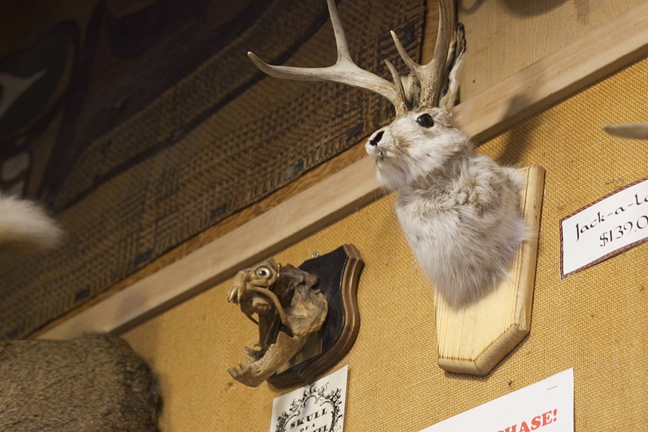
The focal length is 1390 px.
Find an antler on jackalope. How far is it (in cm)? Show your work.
Location: (420, 71)
Edge pixels: (269, 74), (460, 28)
Size in the image = √((460 - 269)² + (74 - 28)²) = 196 px
Physical size ≈ 21.0 cm
Depth = focal length · physical size / size in the image = 1390 · 21.0 / 196 = 148.9 cm
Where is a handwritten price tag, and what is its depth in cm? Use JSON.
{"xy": [632, 216], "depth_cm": 135.3}
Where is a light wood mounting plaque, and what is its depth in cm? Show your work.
Location: (499, 307)
Edge pixels: (460, 371), (545, 173)
Size in the image = √((545 - 460)² + (371 - 173)²) = 215 px
Physical size ≈ 21.8 cm
Depth = focal length · physical size / size in the image = 1390 · 21.8 / 215 = 140.9 cm
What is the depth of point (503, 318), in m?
1.386
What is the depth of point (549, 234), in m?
1.425
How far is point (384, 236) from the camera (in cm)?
160.9
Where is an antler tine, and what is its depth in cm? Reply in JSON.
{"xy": [446, 24], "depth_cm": 147.7}
